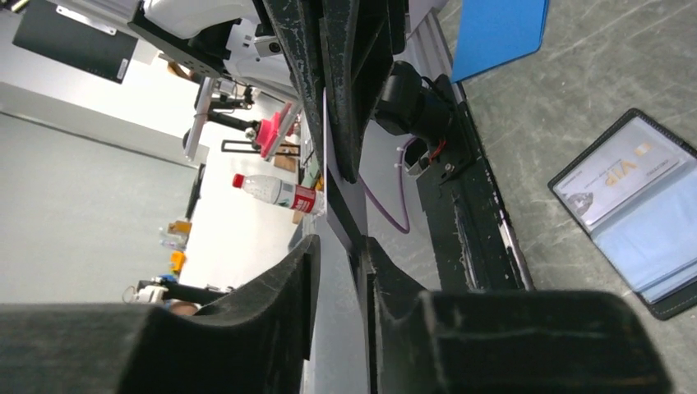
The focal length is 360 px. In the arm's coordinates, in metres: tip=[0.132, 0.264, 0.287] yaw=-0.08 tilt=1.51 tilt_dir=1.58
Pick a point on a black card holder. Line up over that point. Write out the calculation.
Black card holder: pixel (680, 300)
Spot straight below the gripper: (654, 328)
Offset right in the image ≈ 0.026 m
Offset up in the image ≈ 0.014 m
Image right, in the arm's axes = (cos(yaw), sin(yaw)) = (cos(-0.08), sin(-0.08)) = (0.997, -0.080)
Image up, in the arm's axes = (-sin(yaw), cos(yaw)) = (0.080, 0.997)
Move = offset right × image right + offset up × image up = 0.026 × (0.997, -0.080) + 0.014 × (0.080, 0.997) = (0.027, 0.012) m
Goal = tip + move = (0.132, 0.264) + (0.027, 0.012) = (0.159, 0.276) m
Distance to move = √(0.027² + 0.012²) = 0.030 m
Lined up to begin with (within 0.02 m)? 0.030 ≥ 0.02, so no
